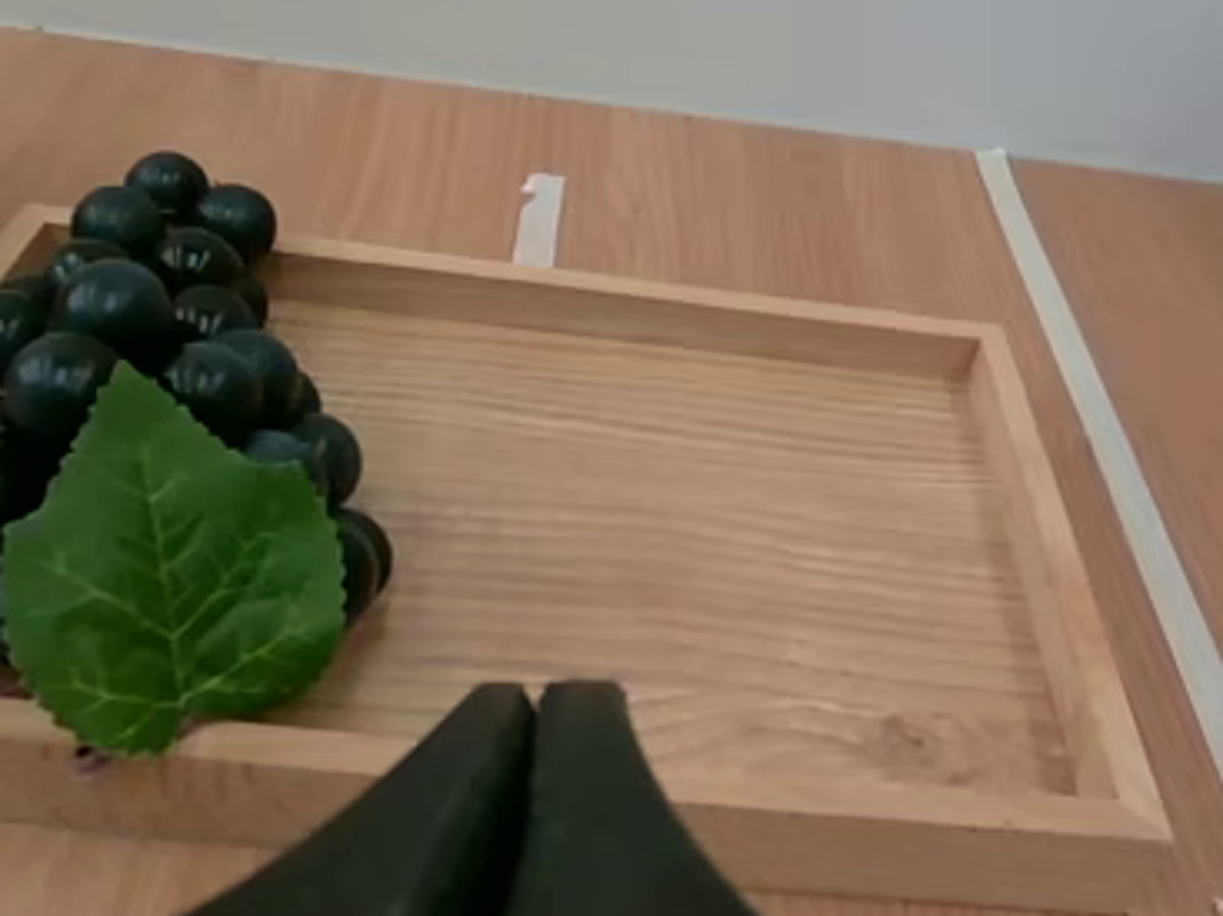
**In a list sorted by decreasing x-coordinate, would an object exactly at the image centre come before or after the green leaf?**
before

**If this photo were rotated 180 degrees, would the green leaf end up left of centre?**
no

